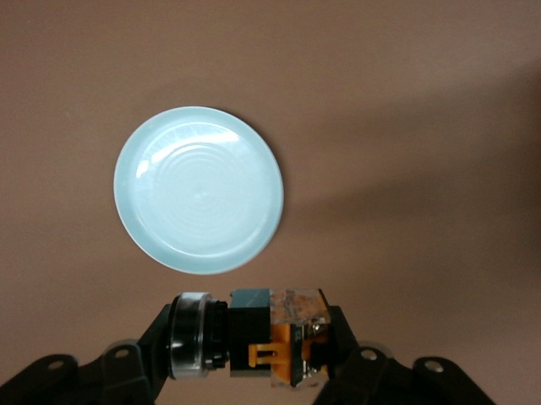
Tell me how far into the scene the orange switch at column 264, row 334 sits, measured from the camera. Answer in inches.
5.0 in

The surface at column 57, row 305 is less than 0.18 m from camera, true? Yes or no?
No

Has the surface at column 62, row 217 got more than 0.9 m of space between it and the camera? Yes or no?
No

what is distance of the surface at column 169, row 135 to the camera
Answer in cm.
35.5 cm

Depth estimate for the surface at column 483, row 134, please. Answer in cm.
34.6 cm

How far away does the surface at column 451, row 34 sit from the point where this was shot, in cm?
32.6 cm

